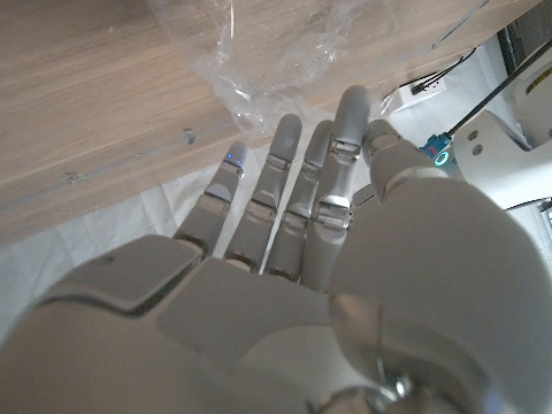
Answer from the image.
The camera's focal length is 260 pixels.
Which has the larger depth value, the point at (399, 129) or the point at (454, 48)? Tell me briefly.
The point at (399, 129) is further away.

Give me the range from the camera to the point at (140, 15). Tell me briefly.
I'd estimate 6.8 inches.

What distance separates the point at (399, 129) from the point at (349, 53)? Tell me briefly.
18.0 inches or so.

How far do you reckon the point at (457, 83) is from the point at (181, 52)? Tell me briefly.
Approximately 32.5 inches.

Work out how far the point at (273, 87) is from the camera's viewpoint. Tell me briefly.
The camera is 13.7 inches from the point at (273, 87).

Estimate how far from the lens the point at (181, 52) is. Tell me briefly.
Depth: 8.6 inches.

